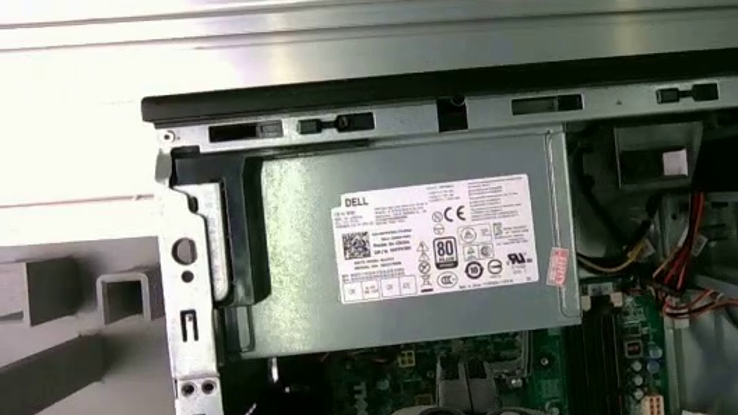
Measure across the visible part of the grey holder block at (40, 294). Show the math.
True size ≈ 3.8 cm
Opposite edges: (40, 260), (40, 323)
Size in the image = 323 − 260 = 63 px
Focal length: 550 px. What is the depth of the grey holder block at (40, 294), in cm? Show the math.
Depth = focal length × true size / size in the image = 550 × 3.8 / 63 = 33.2 cm
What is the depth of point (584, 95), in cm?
20.8
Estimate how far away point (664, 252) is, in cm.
36.7
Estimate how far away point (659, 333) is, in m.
0.366
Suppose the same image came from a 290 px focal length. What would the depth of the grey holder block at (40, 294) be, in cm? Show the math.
Depth = focal length × true size / size in the image = 290 × 3.8 / 63 = 17.5 cm
